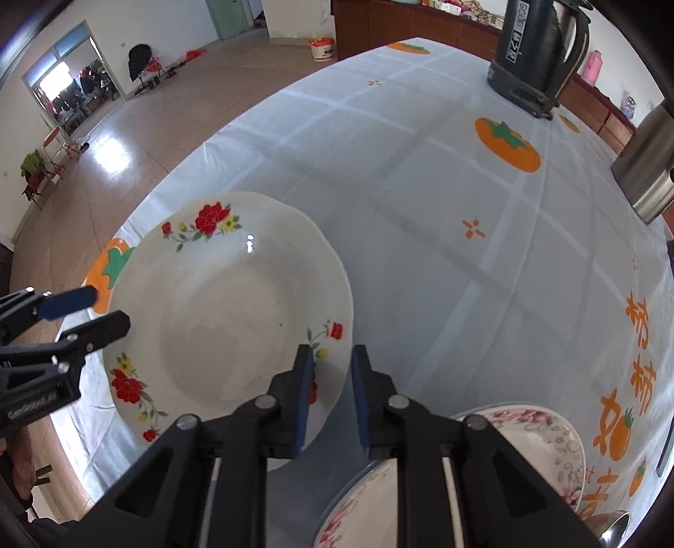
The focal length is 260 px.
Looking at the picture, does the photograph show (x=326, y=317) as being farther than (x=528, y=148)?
No

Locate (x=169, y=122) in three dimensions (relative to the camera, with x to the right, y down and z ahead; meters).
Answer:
(-1.601, -1.655, 1.808)

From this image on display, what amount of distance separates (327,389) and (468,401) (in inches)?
3.52

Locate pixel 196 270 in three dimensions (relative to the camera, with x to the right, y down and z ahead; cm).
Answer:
(-9.5, -1.3, 16.6)

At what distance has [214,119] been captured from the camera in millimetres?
1658

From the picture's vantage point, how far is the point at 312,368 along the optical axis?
111mm

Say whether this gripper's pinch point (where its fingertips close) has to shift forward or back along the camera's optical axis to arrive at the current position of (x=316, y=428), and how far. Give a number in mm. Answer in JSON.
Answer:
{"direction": "back", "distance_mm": 22}

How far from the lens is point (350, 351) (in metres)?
0.117

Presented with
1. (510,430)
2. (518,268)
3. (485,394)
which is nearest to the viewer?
(510,430)

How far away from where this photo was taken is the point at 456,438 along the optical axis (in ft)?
0.209

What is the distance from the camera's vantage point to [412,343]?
0.479 ft

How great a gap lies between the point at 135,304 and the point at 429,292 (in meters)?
0.204

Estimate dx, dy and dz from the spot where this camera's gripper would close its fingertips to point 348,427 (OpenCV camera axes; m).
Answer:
(0.009, 0.043, 0.003)

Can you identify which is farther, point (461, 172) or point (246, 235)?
point (461, 172)

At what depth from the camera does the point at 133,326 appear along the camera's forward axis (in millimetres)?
144

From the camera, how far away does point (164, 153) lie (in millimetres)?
1588

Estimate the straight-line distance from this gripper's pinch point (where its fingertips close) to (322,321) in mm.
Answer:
20

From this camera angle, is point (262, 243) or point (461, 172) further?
point (461, 172)

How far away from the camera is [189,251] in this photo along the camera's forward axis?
16.3 centimetres

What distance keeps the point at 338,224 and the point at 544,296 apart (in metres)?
0.168

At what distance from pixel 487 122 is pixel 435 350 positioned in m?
0.278

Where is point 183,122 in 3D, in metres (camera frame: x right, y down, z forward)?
(-1.369, -1.549, 1.748)

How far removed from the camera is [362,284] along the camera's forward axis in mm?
161

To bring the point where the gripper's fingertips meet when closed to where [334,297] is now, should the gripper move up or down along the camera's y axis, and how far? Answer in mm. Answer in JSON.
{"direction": "up", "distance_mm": 32}

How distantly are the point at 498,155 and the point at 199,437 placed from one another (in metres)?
0.310

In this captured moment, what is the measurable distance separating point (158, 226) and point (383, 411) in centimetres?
18.3

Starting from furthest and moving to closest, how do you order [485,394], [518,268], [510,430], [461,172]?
[461,172] → [518,268] → [485,394] → [510,430]
